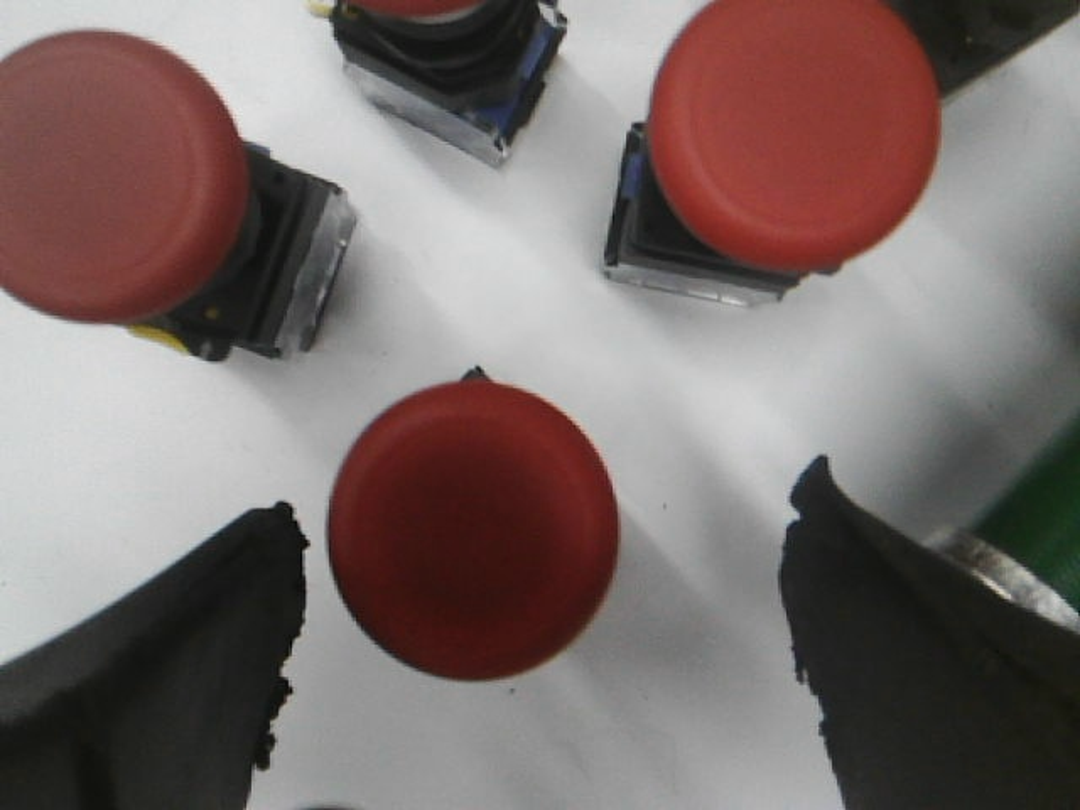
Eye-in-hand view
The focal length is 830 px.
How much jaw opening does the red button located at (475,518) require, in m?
0.037
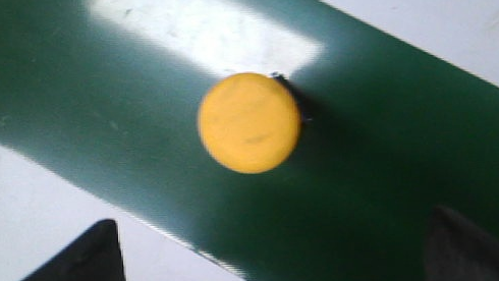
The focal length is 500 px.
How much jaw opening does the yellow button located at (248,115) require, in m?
0.032
